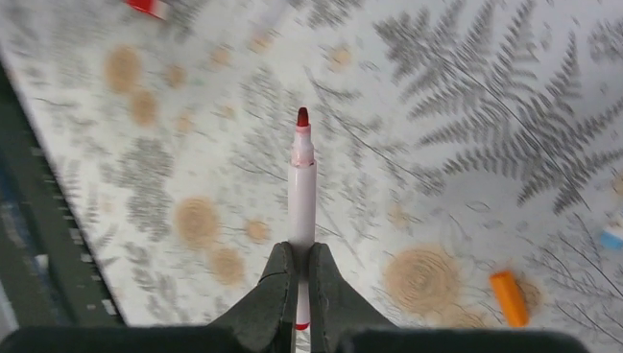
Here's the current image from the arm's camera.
> Work out how far the surface at 605,270 is from the surface at 224,105.
Around 26.1 cm.
> Order the surface at 605,270 and the surface at 358,249 by distance to the camera: which is closest?
Going with the surface at 605,270.
> Check which of the surface at 362,324 and the surface at 494,291 is farther from the camera.
Probably the surface at 494,291.
> Say how far the surface at 358,249 is from the surface at 362,324.
Roughly 19.5 cm.
> How far away from the viewer does the surface at 5,264 sit?
Roughly 39.5 cm from the viewpoint.
> Where along the depth axis is the surface at 224,105, counting from the camera?
Looks like 31.0 cm.
> The surface at 473,83: less than 43 cm from camera? Yes or no?
yes
> Estimate the real-world distance between the surface at 5,264 and the surface at 494,291.
Close to 43.7 cm.
